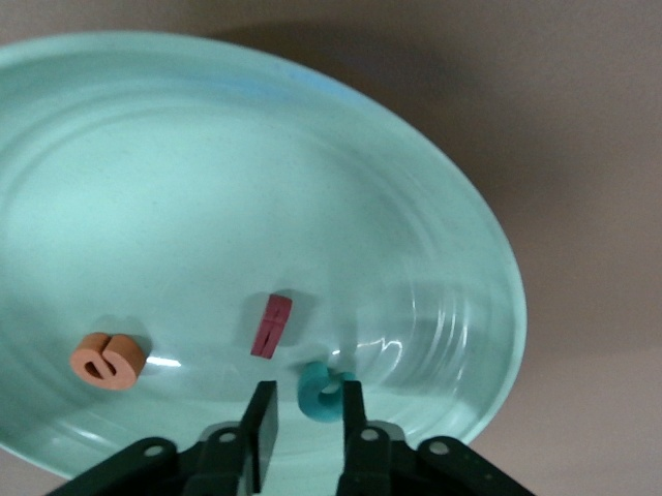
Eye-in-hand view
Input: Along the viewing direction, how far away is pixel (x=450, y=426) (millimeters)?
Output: 154 mm.
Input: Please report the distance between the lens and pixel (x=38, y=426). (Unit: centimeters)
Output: 16 cm.
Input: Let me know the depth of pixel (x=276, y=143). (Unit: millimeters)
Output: 107 mm.
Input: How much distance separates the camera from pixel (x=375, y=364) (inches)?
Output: 6 in.
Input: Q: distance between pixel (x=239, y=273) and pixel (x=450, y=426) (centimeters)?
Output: 10 cm.
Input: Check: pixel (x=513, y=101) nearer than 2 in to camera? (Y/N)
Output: N.
